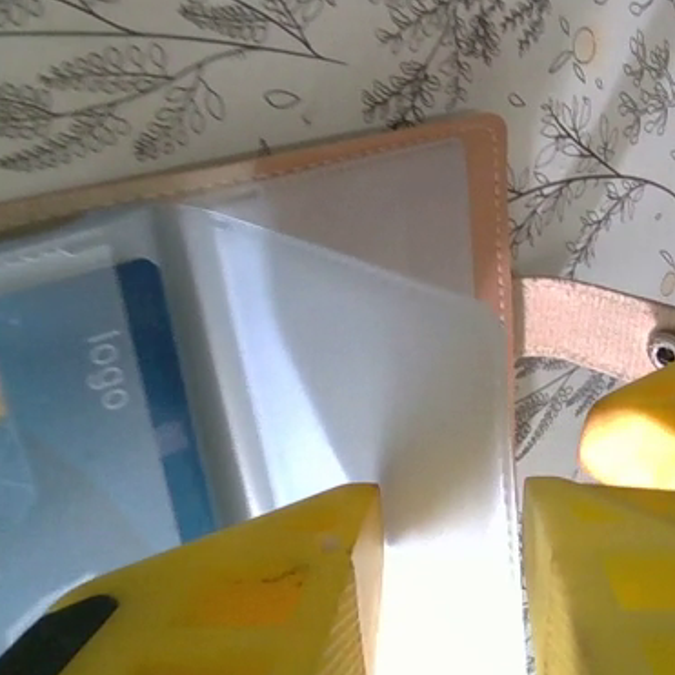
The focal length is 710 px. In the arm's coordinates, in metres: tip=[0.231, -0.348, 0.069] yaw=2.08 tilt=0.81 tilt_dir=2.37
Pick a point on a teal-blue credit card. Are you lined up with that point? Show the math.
Teal-blue credit card: pixel (15, 419)
Spot straight below the gripper: (322, 439)
Gap right in the image ~ -0.040 m
Gap up in the image ~ 0.014 m
Image right, in the arm's axes = (cos(yaw), sin(yaw)) = (cos(2.08), sin(2.08)) = (-0.487, 0.873)
Image up, in the arm's axes = (-sin(yaw), cos(yaw)) = (-0.873, -0.487)
Move = gap right * image right + gap up * image up = -0.040 * (-0.487, 0.873) + 0.014 * (-0.873, -0.487) = (0.007, -0.042) m
Target = tip + move = (0.231, -0.348) + (0.007, -0.042) = (0.238, -0.390) m
Length of the move = sqrt(0.007**2 + (-0.042)**2) = 0.043 m
Lined up (within 0.02 m)? 0.043 >= 0.02, so no
